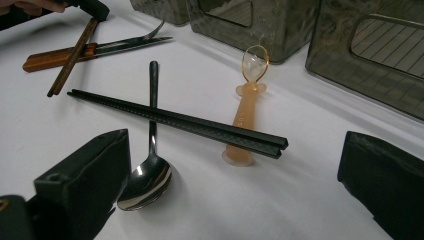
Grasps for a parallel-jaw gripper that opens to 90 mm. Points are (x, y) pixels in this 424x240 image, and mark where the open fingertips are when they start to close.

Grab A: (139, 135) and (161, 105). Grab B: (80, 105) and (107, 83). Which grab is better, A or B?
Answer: A

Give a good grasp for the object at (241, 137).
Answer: [[135, 131], [158, 106]]

